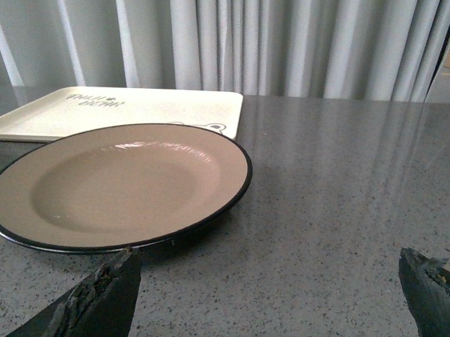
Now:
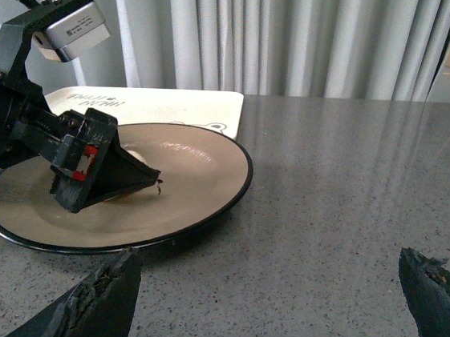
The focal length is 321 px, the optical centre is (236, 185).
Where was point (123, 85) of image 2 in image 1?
[122, 85]
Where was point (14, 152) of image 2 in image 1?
moved
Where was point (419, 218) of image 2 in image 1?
[417, 218]
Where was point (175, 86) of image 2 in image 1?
[174, 86]
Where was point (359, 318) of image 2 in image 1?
[358, 318]
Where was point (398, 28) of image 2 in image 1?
[397, 29]
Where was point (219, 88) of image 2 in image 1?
[218, 88]
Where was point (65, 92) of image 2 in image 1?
[64, 92]
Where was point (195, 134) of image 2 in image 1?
[194, 135]
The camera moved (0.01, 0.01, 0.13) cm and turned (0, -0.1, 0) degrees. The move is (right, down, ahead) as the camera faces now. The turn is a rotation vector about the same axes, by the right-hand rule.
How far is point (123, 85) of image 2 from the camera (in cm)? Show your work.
In image 1: (122, 85)
Lens distortion: small
Corrected for the turn = (122, 85) rotated by (0, 0.1, 0) degrees = (123, 85)
Disparity in x = 123 - 123 = 0 px, too small to triangulate
Estimated depth ≈ 75.7 cm
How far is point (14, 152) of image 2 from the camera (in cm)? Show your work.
In image 1: it moved, so can't triangulate
Estimated depth ≈ 22.9 cm
